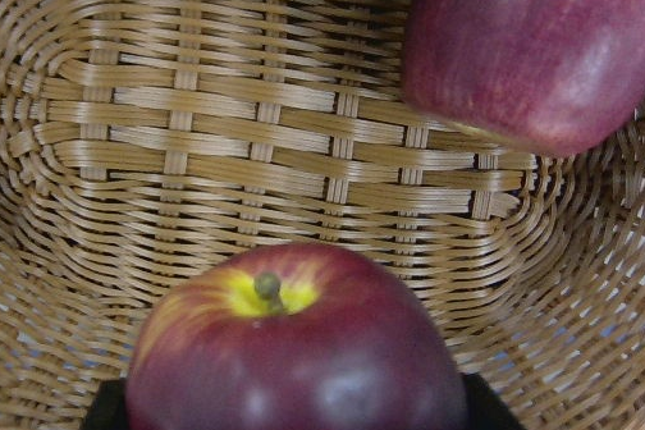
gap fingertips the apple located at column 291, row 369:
0.042m
